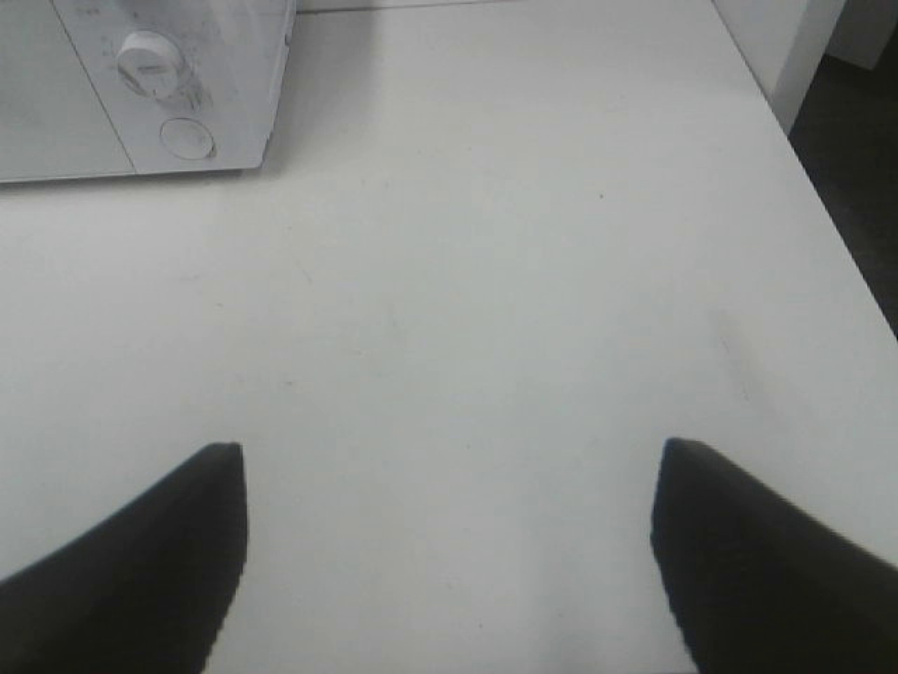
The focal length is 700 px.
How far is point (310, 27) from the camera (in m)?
0.664
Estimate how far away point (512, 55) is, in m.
0.626
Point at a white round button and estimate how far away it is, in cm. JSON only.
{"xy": [155, 69], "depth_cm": 43.2}
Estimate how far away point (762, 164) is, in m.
0.525
